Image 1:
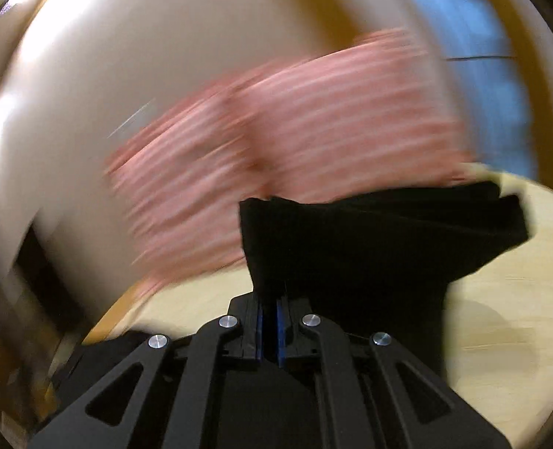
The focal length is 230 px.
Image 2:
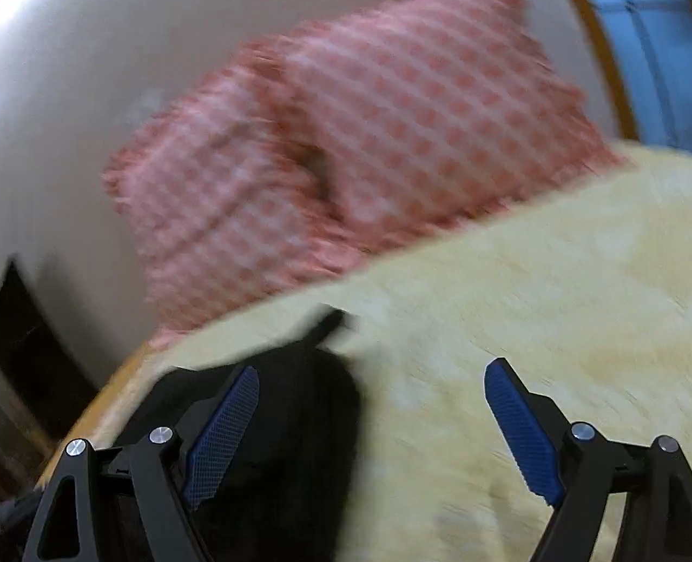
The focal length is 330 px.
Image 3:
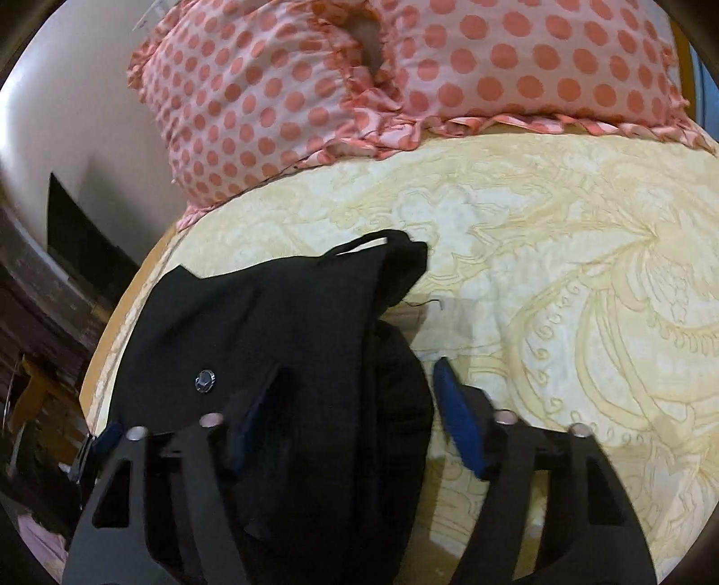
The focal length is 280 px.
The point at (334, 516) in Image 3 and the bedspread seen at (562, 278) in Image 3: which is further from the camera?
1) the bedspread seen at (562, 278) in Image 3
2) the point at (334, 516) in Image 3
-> 1) the bedspread seen at (562, 278) in Image 3
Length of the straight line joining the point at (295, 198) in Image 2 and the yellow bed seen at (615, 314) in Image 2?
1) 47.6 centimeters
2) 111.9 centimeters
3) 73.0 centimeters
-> 1) 47.6 centimeters
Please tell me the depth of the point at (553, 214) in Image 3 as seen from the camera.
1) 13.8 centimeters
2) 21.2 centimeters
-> 1) 13.8 centimeters
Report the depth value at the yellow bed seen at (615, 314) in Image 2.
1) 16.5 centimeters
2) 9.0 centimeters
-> 1) 16.5 centimeters
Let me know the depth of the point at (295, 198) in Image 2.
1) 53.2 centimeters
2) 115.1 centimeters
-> 1) 53.2 centimeters
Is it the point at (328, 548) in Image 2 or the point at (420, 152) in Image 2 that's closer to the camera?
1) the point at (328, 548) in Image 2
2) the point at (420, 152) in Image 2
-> 1) the point at (328, 548) in Image 2
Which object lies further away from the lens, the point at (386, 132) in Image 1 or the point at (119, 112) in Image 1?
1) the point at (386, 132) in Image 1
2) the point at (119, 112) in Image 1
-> 2) the point at (119, 112) in Image 1
